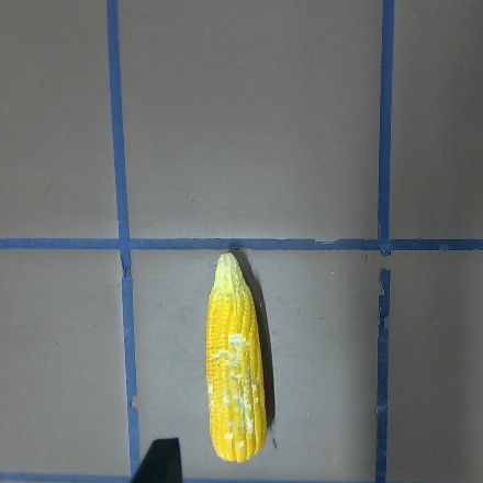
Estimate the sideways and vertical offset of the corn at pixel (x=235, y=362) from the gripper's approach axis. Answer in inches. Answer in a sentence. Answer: Aligning the claw with the corn at pixel (x=235, y=362) in the end effector's frame takes 2 inches left and 2 inches down.
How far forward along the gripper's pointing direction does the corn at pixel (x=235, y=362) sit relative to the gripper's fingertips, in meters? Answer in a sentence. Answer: Only counting the approach direction, the corn at pixel (x=235, y=362) is forward of the fingertip plane by 0.25 meters.
